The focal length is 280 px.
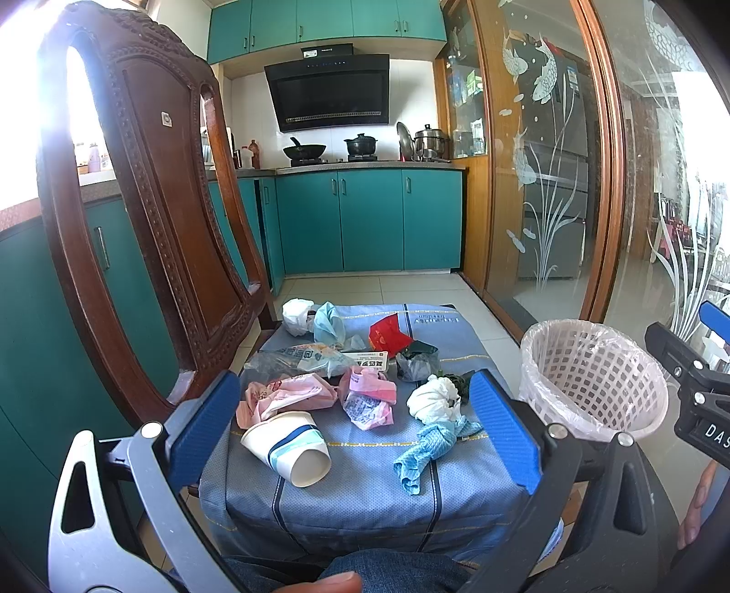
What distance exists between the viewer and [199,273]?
1.082ft

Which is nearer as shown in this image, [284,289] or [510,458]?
[510,458]

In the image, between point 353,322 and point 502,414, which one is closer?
point 502,414

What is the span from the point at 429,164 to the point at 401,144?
0.800 feet

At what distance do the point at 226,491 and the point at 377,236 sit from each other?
1.772m

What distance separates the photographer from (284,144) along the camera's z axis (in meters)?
2.061

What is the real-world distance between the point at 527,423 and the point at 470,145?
2009 millimetres

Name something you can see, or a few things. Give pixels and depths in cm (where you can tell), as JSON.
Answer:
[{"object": "knotted white plastic bag", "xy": [434, 402], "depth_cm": 29.4}, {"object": "red packet", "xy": [388, 335], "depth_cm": 45.0}, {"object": "blue quilted cloth", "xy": [365, 497], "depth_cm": 22.4}, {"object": "paper cup", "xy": [290, 449], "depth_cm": 24.1}, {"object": "lined wastebasket", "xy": [593, 379]}, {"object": "blue rag", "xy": [429, 449], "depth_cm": 24.3}]

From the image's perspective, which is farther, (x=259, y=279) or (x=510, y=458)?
(x=259, y=279)

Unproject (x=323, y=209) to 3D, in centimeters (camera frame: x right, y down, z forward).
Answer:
(-20.4, -55.5, 179.5)

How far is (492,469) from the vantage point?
0.750 feet

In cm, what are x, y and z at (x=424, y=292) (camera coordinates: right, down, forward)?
(44.0, -0.4, 171.1)

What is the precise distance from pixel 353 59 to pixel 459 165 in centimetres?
107.3

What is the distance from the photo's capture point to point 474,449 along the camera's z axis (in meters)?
0.259

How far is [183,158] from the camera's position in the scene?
30.9 cm

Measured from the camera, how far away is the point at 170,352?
648 mm

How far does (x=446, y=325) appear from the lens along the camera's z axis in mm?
510

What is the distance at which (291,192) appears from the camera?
1.750 m
